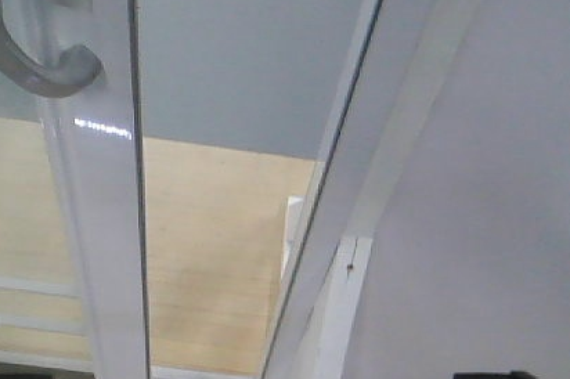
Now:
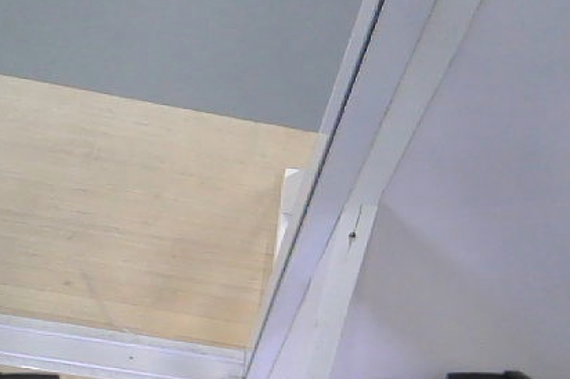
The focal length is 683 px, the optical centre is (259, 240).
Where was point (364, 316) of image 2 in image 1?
[366, 340]
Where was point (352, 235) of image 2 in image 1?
[349, 267]
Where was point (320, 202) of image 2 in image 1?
[317, 234]
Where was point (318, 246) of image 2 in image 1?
[318, 276]
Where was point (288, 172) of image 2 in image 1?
[291, 200]
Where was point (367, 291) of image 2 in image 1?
[368, 316]
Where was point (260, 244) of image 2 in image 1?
[265, 271]
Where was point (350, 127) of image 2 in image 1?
[341, 165]
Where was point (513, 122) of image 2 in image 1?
[495, 154]
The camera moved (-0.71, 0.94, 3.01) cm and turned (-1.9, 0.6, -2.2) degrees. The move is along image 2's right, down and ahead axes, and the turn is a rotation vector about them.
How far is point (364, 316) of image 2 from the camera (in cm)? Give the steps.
In image 1: (366, 340)
Lens distortion: small
With the camera's turn undone = (366, 340) rotated by (1.9, -0.6, 2.2) degrees = (355, 321)
Disparity in x = 355 - 364 = -9 px, too small to triangulate
Estimated depth ≈ 82.0 cm
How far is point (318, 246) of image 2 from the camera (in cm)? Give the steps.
In image 1: (318, 276)
Lens distortion: small
With the camera's turn undone = (318, 276) rotated by (1.9, -0.6, 2.2) degrees = (310, 255)
Disparity in y = 255 - 246 = 9 px, too small to triangulate
Estimated depth ≈ 69.1 cm
